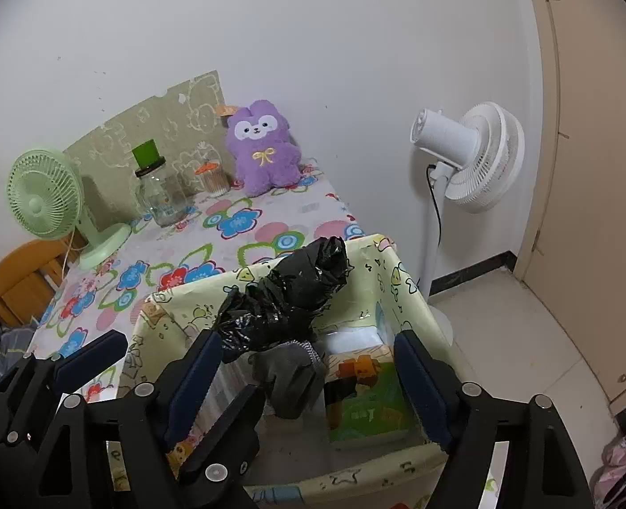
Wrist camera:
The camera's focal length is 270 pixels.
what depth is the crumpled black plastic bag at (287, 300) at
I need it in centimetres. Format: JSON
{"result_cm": 16.3}
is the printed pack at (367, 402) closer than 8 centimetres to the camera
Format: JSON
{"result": false}
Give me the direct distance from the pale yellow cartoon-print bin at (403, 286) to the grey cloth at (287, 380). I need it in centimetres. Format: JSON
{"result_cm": 9.0}
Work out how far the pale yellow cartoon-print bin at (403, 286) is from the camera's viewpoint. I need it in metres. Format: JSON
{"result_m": 0.158}
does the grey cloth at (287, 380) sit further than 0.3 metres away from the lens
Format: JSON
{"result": false}
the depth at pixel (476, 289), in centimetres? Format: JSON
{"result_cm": 112.2}
